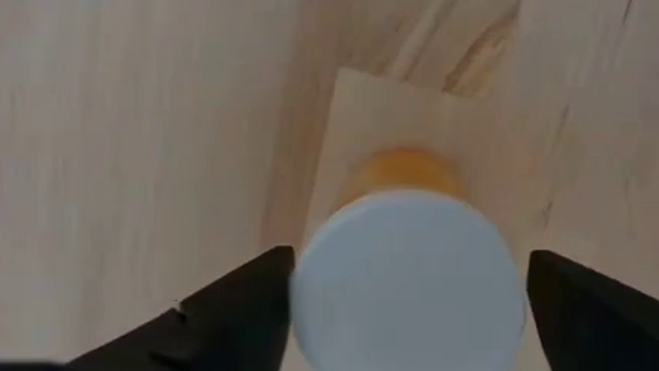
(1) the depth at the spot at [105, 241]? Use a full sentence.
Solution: The spot at [105, 241] appears at a camera distance of 17.4 cm.
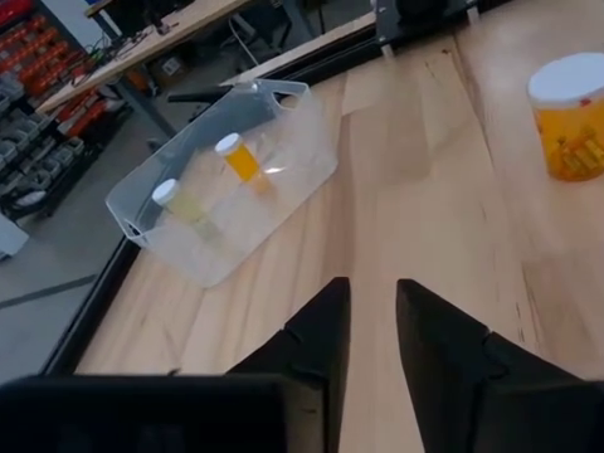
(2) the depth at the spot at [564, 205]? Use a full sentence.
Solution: The spot at [564, 205] appears at a camera distance of 24.3 cm.
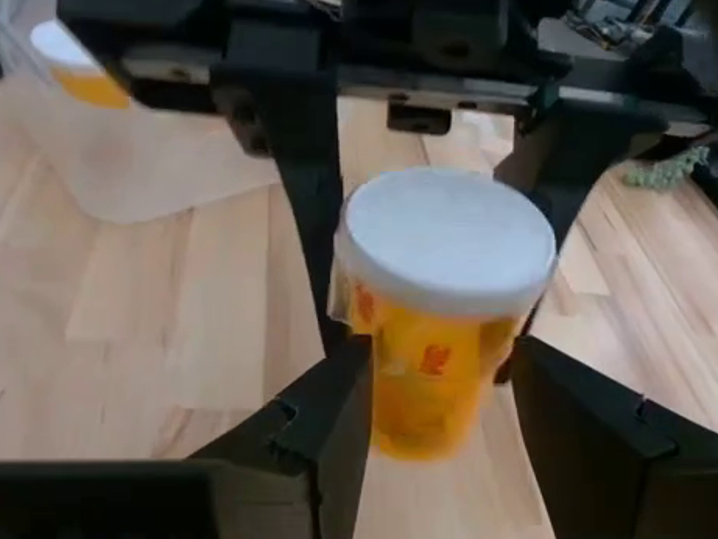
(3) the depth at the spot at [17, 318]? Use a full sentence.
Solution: The spot at [17, 318] appears at a camera distance of 24.0 cm.
